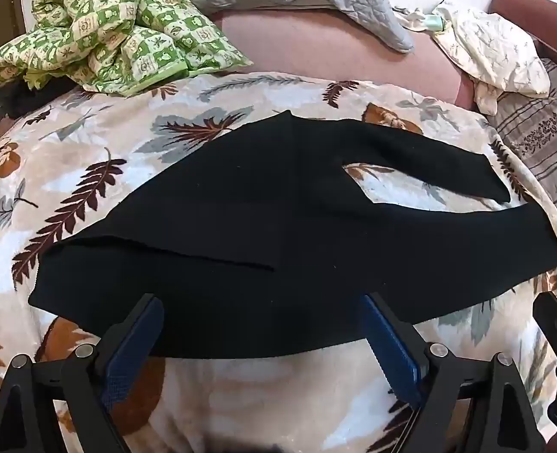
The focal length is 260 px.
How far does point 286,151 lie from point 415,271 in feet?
0.641

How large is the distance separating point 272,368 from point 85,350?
0.131m

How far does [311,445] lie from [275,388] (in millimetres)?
50

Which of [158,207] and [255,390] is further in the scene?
[158,207]

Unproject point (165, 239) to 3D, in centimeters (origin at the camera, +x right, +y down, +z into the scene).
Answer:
(-9.5, 1.1, 21.4)

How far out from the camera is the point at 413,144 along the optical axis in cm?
37.1

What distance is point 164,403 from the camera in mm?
140

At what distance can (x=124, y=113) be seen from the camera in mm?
349

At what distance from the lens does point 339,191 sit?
0.281 m

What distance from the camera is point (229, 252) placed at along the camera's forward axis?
8.58 inches

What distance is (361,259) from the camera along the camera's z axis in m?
0.228

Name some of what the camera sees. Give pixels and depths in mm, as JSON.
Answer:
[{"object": "leaf-patterned blanket", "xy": [43, 195], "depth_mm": 227}]

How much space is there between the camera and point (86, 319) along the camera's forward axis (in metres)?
0.160

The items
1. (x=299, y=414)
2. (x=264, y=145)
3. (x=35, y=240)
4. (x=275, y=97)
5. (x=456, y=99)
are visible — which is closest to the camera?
(x=299, y=414)

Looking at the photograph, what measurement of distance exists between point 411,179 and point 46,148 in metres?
0.525

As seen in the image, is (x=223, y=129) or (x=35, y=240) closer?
(x=35, y=240)

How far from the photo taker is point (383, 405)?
15.3 cm

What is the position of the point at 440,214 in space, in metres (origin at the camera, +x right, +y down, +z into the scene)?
(0.194, -0.013, 0.280)
